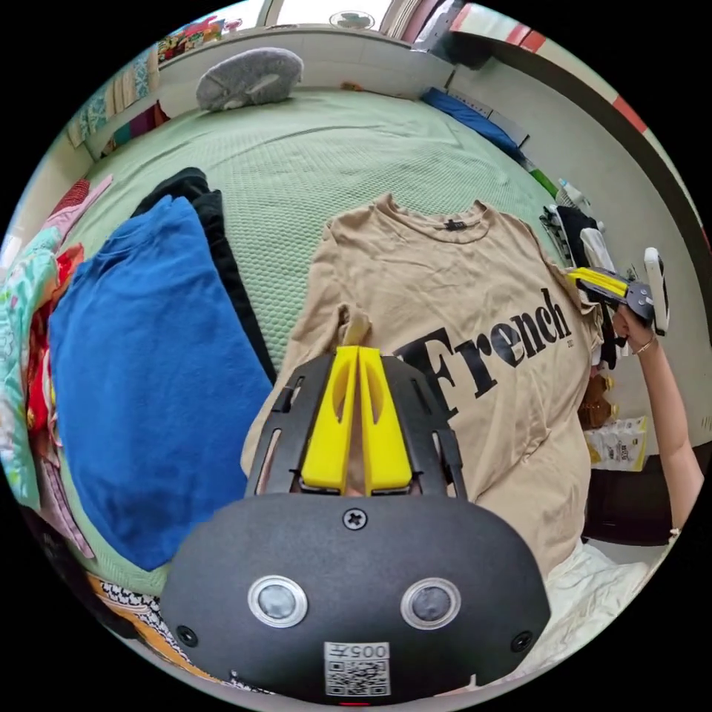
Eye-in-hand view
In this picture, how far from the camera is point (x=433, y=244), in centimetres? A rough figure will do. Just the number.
26
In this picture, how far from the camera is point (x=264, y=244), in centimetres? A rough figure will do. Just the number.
21
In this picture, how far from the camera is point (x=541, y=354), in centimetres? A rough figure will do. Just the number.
27
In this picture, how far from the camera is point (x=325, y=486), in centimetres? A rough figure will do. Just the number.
6
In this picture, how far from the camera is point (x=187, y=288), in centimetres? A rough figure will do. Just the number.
13
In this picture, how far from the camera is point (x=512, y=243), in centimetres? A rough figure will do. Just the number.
31
